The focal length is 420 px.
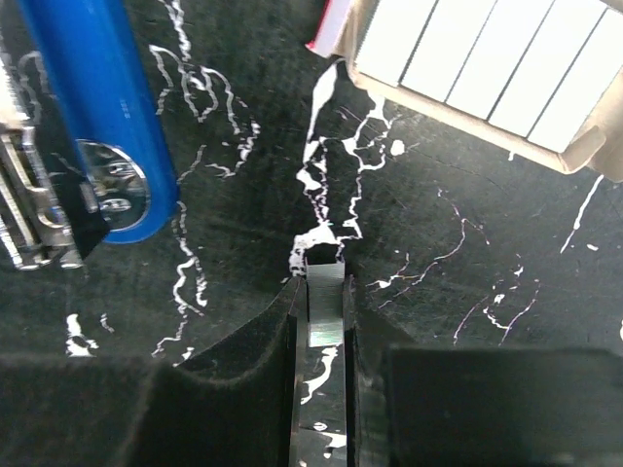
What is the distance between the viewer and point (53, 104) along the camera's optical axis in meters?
0.096

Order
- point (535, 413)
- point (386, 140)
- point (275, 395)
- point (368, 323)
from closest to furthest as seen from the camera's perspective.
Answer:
point (535, 413) < point (275, 395) < point (368, 323) < point (386, 140)

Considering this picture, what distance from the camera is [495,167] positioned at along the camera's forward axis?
12.4 cm

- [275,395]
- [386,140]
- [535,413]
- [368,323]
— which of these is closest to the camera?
[535,413]

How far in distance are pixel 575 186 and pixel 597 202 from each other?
0.43 inches

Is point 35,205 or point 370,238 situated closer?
point 35,205

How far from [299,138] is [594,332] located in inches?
5.55

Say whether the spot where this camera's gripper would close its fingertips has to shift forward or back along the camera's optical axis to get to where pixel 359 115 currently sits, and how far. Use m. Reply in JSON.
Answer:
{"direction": "back", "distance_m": 0.032}

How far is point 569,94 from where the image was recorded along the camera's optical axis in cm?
10.5

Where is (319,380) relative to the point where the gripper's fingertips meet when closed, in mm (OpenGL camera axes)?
(-1, -44, -32)

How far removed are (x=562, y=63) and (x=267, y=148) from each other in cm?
8.1

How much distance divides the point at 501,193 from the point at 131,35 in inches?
4.43

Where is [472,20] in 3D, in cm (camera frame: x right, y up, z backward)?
(3.8, 5.0, -9.7)

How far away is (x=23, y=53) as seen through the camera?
0.291 feet

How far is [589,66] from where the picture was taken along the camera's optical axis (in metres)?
0.101

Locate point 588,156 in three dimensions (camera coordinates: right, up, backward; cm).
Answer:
(7.5, 2.1, -10.8)

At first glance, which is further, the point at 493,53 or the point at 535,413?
the point at 493,53

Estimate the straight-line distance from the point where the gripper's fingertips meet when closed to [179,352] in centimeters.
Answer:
6.9

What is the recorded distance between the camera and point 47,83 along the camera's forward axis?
94 mm

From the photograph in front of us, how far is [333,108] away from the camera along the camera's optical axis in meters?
0.117

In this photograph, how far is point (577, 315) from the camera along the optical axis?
0.511ft

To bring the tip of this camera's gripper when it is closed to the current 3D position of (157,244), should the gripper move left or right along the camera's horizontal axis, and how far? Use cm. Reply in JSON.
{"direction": "left", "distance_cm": 5.6}

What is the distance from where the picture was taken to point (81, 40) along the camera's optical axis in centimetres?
10.3

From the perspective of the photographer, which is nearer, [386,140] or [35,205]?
[35,205]

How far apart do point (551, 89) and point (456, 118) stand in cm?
2.6

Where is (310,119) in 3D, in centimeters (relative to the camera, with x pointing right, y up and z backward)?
(0.0, 3.2, -11.9)

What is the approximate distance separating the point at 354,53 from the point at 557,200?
3.17 inches
